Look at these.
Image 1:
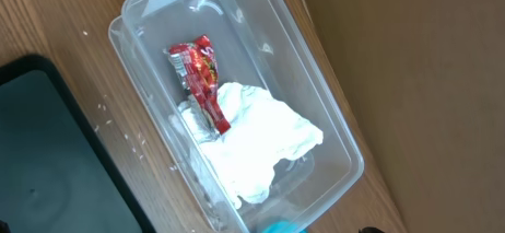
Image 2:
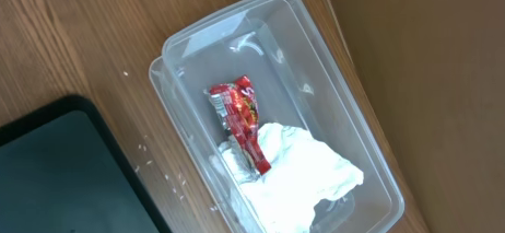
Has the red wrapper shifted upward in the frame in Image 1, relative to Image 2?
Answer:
yes
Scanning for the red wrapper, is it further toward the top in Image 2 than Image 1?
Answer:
no
